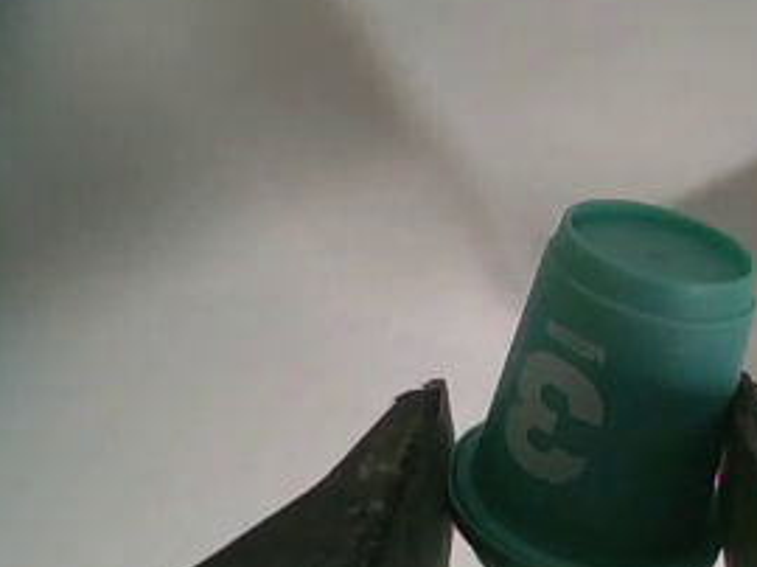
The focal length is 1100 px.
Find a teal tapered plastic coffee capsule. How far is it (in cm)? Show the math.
Location: (587, 501)
Endpoints: (496, 393), (723, 428)
Size in pixels = √((723 − 496)² + (428 − 393)²) = 230 px
True size ≈ 2.7 cm
Distance from the camera = focal length × true size ÷ size in pixels = 1100 × 2.7 ÷ 230 = 12.9 cm
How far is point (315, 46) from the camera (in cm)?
26.4
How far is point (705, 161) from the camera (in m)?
0.28
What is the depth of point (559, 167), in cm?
27.4
